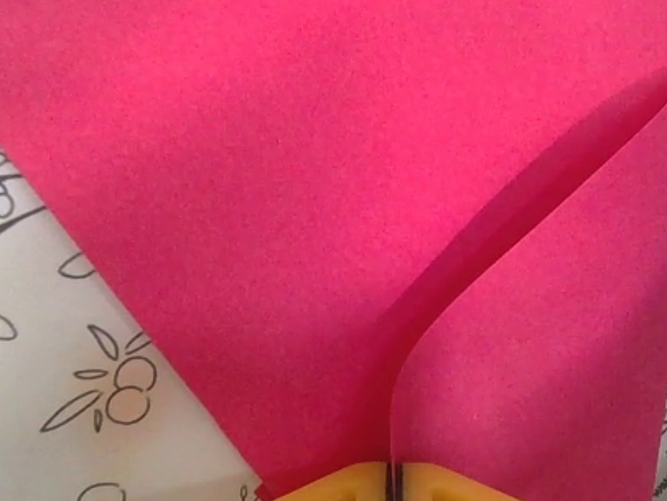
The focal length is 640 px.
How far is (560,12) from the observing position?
98 mm

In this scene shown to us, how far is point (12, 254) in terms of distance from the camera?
7.9 centimetres

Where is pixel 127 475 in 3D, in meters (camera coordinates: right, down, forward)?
(-0.026, 0.029, 0.084)

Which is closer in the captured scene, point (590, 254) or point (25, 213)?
point (25, 213)

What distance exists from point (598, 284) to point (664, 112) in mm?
32

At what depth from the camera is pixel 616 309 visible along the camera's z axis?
0.101 m

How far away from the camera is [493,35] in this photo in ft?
0.310

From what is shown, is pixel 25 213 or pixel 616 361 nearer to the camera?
pixel 25 213

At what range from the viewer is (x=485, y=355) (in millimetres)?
94

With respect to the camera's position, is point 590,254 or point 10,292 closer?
point 10,292

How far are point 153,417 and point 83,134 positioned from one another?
1.44 inches

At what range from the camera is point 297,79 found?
0.285 feet

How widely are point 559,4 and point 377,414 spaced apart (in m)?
0.069

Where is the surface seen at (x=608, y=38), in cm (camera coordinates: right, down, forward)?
(4.5, -3.4, 10.1)

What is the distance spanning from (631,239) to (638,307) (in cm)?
1.2

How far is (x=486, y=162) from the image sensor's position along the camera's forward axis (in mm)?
95

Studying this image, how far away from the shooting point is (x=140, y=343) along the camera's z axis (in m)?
0.083

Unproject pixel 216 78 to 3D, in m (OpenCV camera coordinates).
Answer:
(-0.015, -0.022, 0.084)

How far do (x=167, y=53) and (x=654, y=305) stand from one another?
0.281 feet

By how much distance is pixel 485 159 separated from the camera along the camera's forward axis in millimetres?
95

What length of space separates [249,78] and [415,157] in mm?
25
